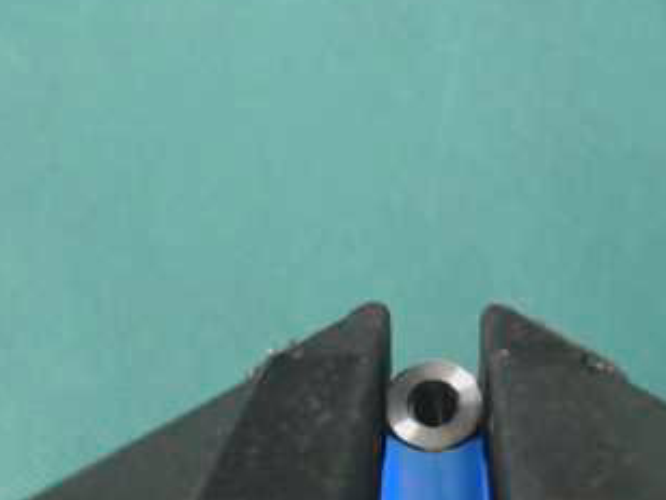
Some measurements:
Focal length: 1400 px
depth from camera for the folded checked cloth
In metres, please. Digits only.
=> Not in this picture.
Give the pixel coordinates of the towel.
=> No towel in this image.
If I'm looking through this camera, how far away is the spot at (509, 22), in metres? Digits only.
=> 0.315
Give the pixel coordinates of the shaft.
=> (436, 401)
